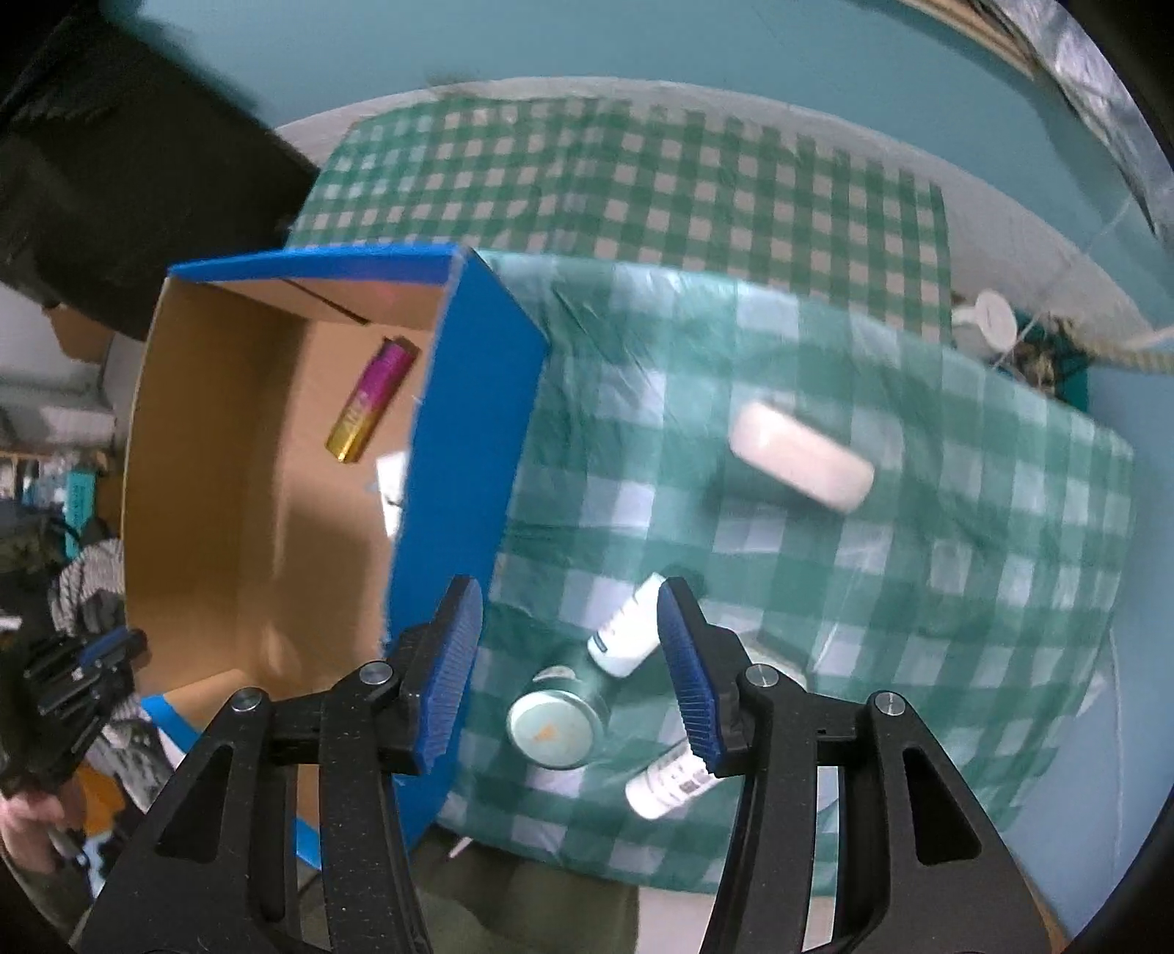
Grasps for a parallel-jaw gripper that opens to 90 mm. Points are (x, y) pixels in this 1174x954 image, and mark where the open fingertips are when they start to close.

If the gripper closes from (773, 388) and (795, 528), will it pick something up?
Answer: Yes

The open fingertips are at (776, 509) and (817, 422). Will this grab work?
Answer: Yes

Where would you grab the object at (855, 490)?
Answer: [[772, 507], [812, 419]]

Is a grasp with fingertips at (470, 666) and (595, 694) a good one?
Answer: No

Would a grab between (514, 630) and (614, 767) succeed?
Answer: Yes

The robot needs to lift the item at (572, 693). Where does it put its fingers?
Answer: [[507, 676], [630, 727]]

